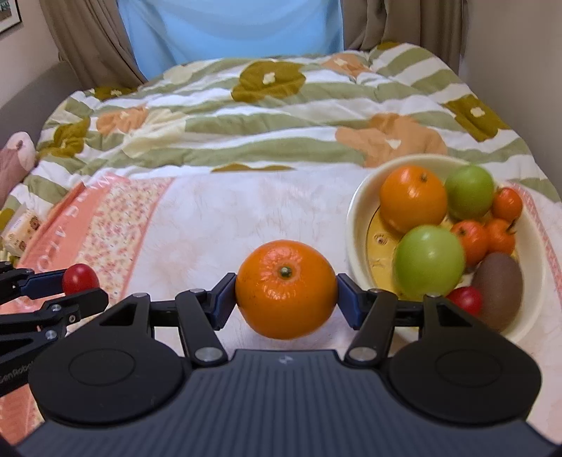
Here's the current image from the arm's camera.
sensor-to-tomato located at <79, 278> distance: 14 cm.
the orange located at <285, 283> - width: 5 cm.
